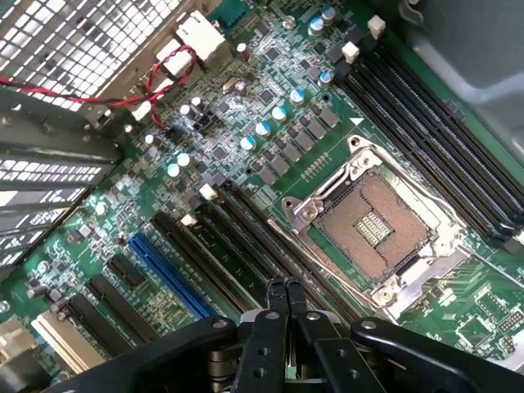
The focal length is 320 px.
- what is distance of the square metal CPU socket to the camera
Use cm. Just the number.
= 20.1
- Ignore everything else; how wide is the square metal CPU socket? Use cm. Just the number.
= 5.8
